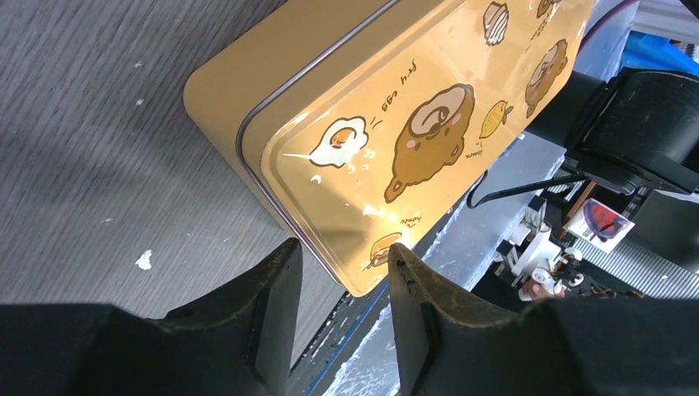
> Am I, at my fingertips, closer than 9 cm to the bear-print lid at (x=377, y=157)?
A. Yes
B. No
A. Yes
